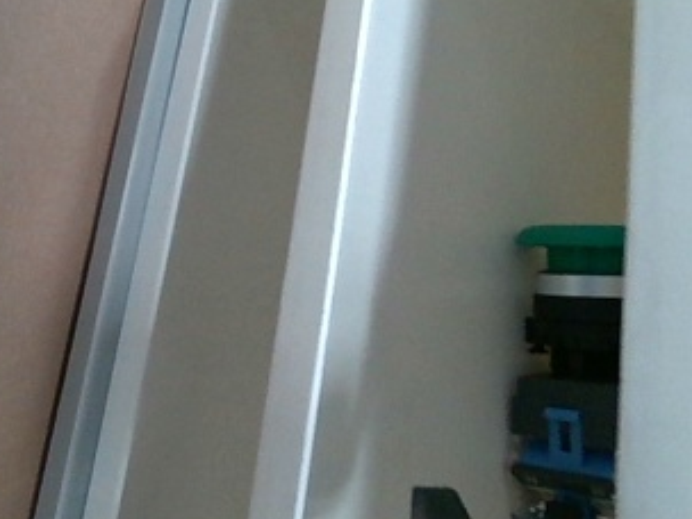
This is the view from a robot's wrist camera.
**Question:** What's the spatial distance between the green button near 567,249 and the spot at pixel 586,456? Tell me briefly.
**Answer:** 50 mm or so.

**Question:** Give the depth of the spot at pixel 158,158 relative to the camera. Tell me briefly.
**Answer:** Roughly 238 mm.

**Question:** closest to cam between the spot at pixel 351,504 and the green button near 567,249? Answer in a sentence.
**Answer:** That would be the spot at pixel 351,504.

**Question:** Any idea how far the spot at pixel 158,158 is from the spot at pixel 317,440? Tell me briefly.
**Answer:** Around 103 mm, point to point.

